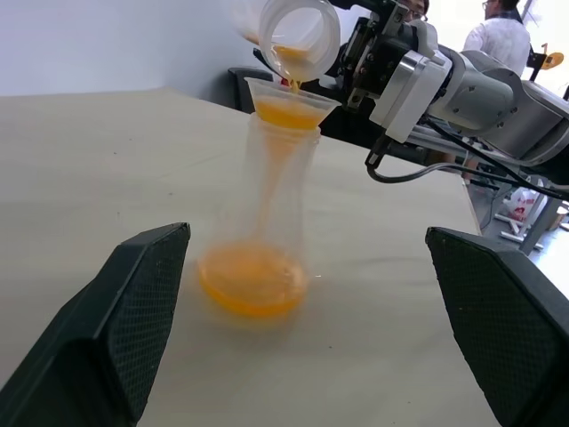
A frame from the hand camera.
Give me the direct distance from the surface at x=182, y=247 to the surface at x=471, y=300.
74 millimeters
Is the surface at x=145, y=267 nearer the camera than the surface at x=182, y=247, or is it the reverse?
the surface at x=145, y=267
How far from the surface at x=511, y=400 is the surface at x=105, y=301?
78 millimeters
In this image, is the surface at x=499, y=288 over 100 millimeters away from the camera? Write 1 for yes and 0 for no.
0
What is the depth value of the surface at x=527, y=286?
65 millimeters
How far off is the surface at x=471, y=300 from whoever took this picture?
79 millimeters
